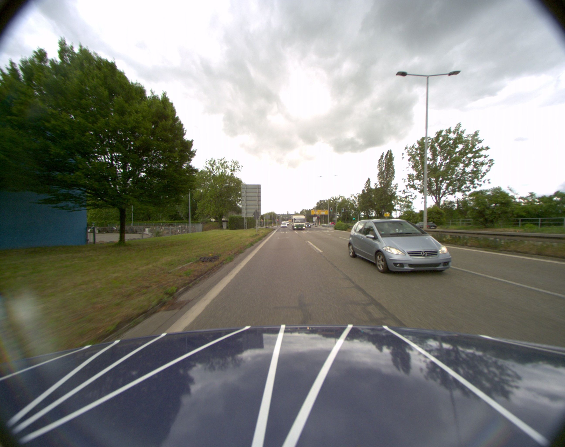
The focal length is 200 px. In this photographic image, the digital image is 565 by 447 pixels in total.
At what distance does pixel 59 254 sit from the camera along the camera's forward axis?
9425 mm

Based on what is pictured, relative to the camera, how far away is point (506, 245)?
8579 millimetres

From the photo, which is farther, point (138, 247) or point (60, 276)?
point (138, 247)

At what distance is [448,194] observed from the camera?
1570 inches

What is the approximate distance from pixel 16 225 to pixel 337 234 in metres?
23.9

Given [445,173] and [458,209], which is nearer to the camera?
[445,173]

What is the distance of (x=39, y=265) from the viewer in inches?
284

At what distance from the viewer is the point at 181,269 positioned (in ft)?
22.1

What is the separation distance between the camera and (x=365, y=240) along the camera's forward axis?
693 centimetres

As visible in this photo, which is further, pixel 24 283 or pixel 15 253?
pixel 15 253

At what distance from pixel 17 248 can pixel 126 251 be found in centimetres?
647

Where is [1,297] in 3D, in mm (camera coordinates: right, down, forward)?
(-5918, 1492, 4156)

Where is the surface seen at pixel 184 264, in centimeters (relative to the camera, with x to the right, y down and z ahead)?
(-369, 143, 742)

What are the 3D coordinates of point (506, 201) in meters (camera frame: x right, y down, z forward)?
(26.94, -2.91, 24.03)

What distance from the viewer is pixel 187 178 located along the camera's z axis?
13659mm

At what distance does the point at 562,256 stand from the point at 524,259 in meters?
0.83

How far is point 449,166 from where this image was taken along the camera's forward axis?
3548cm

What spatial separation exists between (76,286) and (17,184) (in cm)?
696

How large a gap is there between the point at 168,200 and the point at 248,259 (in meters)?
7.57

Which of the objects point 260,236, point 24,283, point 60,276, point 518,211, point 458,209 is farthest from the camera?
point 458,209

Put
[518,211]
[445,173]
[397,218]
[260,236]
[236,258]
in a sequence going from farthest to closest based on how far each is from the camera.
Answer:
1. [397,218]
2. [445,173]
3. [518,211]
4. [260,236]
5. [236,258]

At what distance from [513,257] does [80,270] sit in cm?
1518

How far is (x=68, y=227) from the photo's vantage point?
13872 mm
